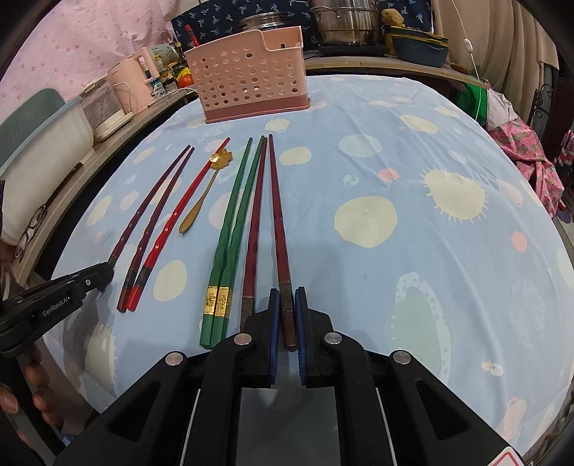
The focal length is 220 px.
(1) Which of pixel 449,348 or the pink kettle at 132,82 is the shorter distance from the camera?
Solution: pixel 449,348
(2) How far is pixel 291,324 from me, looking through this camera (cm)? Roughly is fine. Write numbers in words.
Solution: eleven centimetres
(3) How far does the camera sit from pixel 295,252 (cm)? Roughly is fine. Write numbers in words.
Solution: fifteen centimetres
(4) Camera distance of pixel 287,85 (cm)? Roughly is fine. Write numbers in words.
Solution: twenty-eight centimetres
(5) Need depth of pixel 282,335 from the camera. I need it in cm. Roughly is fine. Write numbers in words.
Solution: eleven centimetres
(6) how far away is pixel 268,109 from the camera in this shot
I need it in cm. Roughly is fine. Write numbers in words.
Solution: thirty-one centimetres
